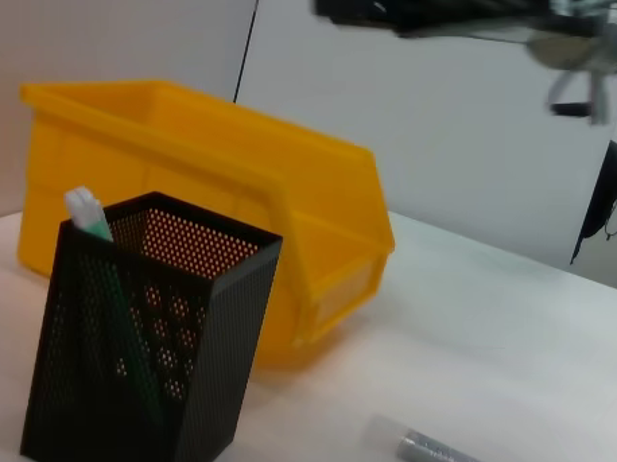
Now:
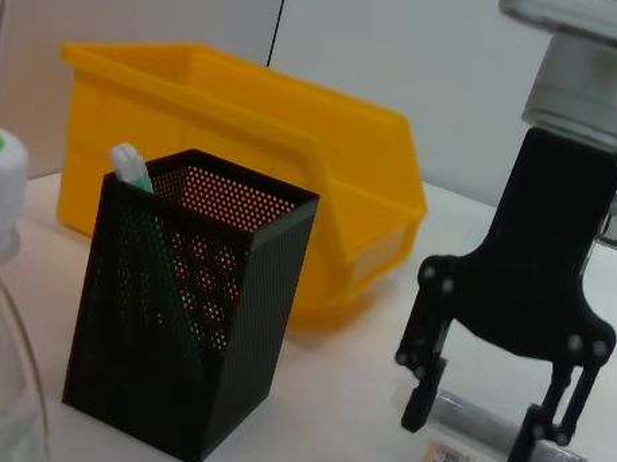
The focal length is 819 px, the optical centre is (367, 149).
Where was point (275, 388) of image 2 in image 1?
[240, 434]
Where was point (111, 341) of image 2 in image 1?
[68, 392]
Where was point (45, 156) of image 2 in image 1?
[5, 197]
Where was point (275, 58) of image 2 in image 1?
[242, 91]
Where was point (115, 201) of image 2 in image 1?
[71, 249]
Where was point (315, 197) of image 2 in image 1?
[279, 238]
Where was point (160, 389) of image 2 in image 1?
[120, 441]
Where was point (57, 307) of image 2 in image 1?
[15, 355]
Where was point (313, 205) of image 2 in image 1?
[276, 247]
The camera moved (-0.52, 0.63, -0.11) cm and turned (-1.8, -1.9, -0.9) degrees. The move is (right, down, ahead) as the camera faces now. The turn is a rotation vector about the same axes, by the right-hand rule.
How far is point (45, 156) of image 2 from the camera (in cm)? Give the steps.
In image 1: (5, 197)
Lens distortion: small
Without the rotation = (5, 197) rotated by (1.8, 1.9, 0.9) degrees = (37, 165)
Shift in y = 165 - 156 = 9 px, too small to triangulate
Depth by eye ≈ 61.8 cm
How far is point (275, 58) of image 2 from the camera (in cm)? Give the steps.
In image 1: (242, 91)
Lens distortion: small
Without the rotation = (242, 91) rotated by (1.8, 1.9, 0.9) degrees = (270, 64)
Shift in y = 64 - 58 = 6 px, too small to triangulate
Depth by eye ≈ 96.4 cm
